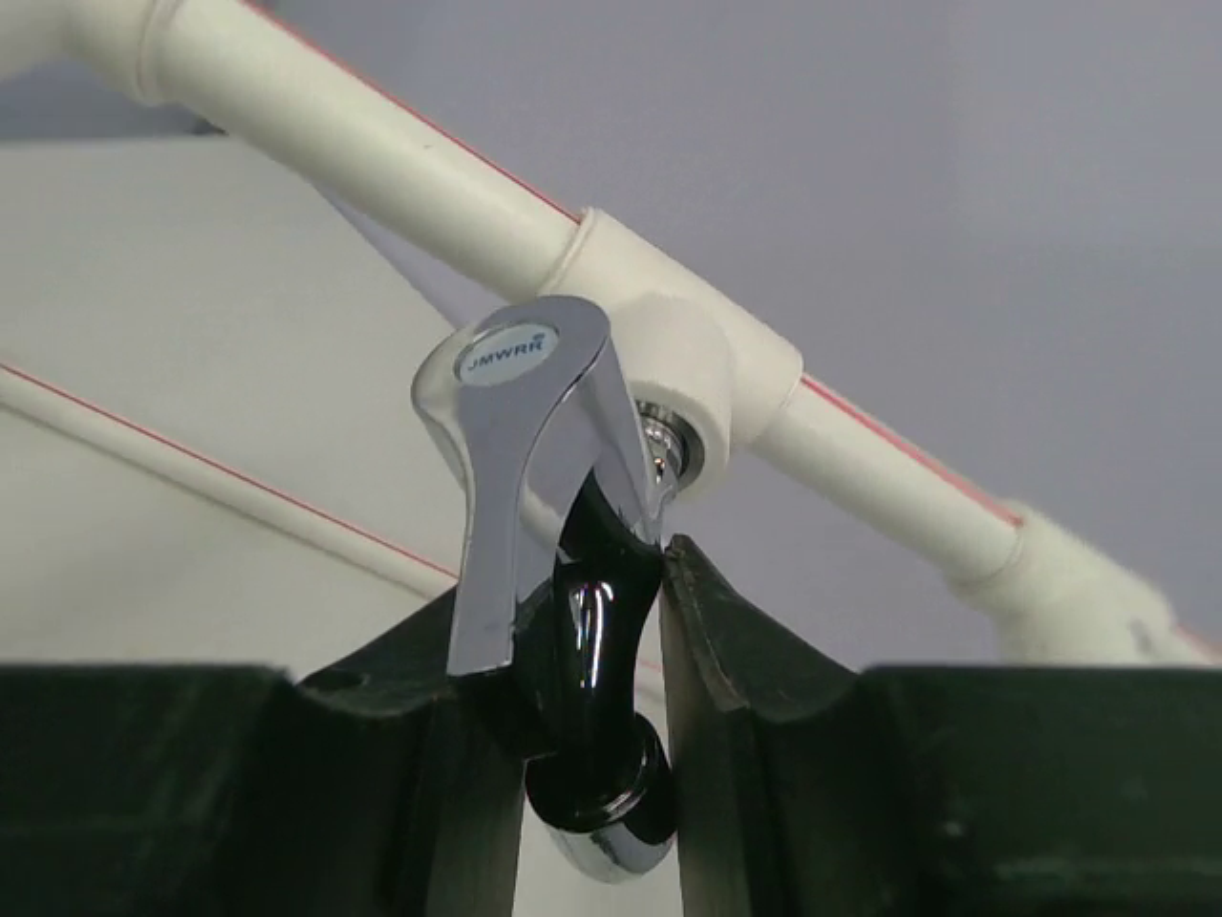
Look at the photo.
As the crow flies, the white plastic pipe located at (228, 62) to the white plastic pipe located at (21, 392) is 16.6 inches.
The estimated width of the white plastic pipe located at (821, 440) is 0.9 inches.
